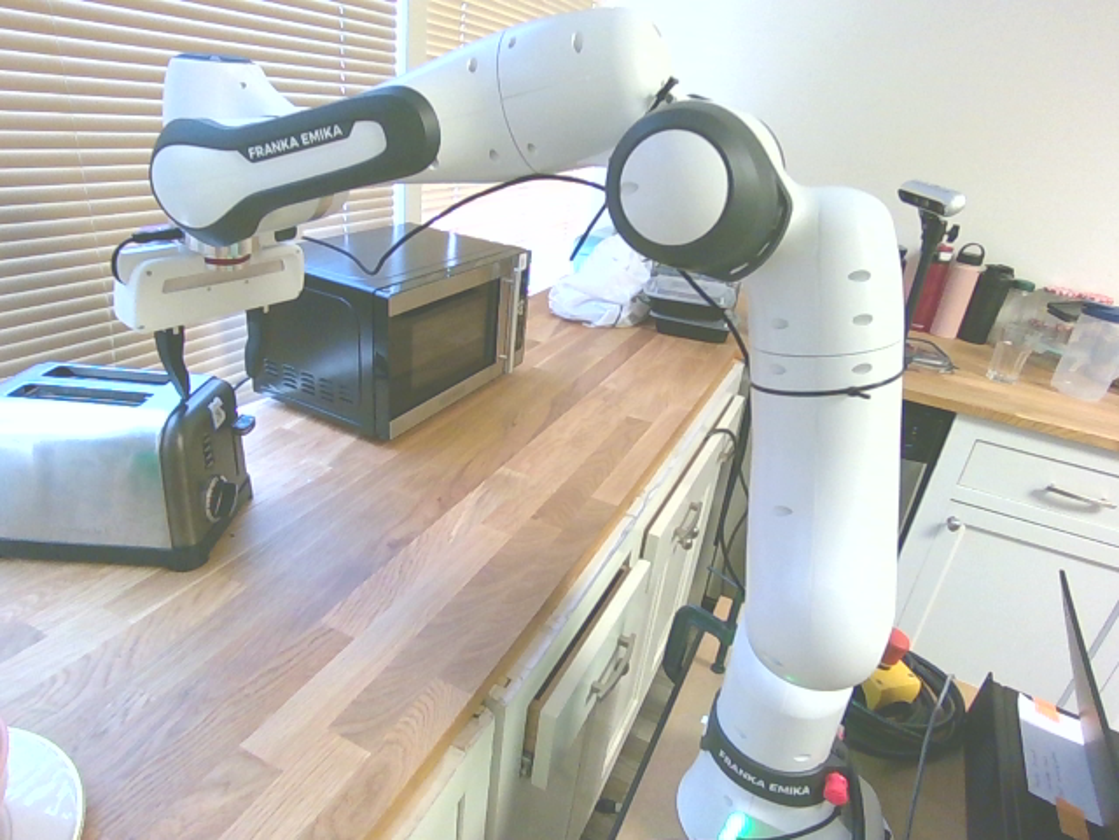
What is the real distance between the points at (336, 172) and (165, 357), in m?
0.361
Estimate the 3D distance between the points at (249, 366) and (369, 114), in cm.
43.9
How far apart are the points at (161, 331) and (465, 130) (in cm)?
41.3
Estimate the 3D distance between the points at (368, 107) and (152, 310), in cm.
34.0
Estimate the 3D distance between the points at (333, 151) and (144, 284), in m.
0.280
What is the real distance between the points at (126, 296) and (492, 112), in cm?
40.9
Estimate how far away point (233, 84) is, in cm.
61.2
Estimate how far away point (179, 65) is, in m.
0.604
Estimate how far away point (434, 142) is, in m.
0.505
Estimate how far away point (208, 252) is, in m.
0.681
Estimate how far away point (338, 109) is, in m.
0.498
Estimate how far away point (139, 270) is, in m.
0.647
